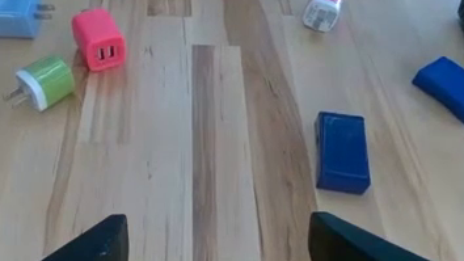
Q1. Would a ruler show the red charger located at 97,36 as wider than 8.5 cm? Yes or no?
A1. no

